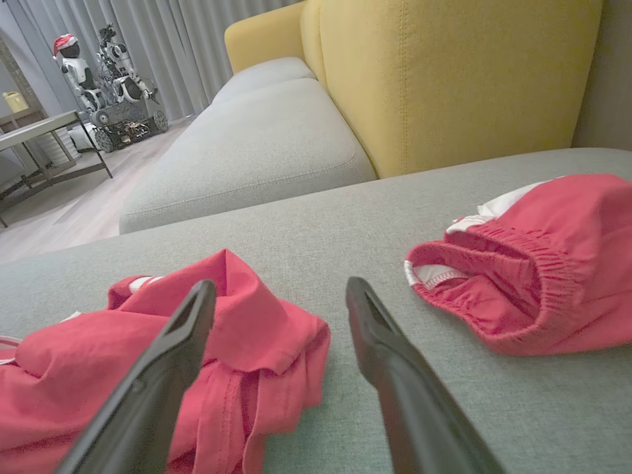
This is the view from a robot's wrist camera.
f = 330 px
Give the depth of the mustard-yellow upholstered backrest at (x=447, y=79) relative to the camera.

51.8 cm.

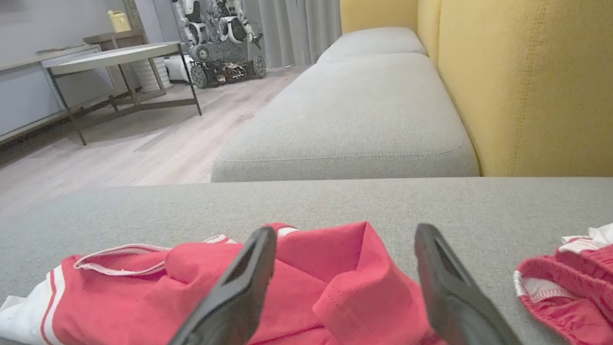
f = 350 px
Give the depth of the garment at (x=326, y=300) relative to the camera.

18.9 cm.

